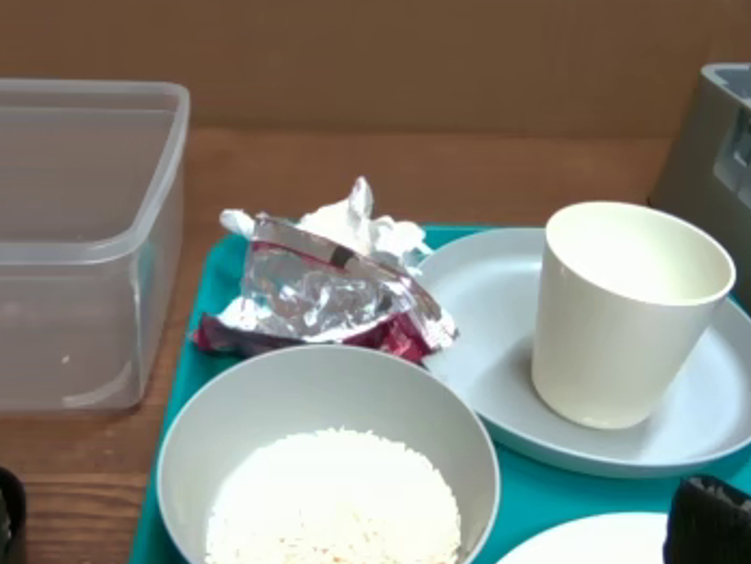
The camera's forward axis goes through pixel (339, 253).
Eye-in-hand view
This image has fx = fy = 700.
Relative to the point where the closed fingertips meet, find the position of the red-and-silver foil wrapper along the camera axes x right, y down, z forward. Give the answer in millimeters.

(-6, -13, 248)

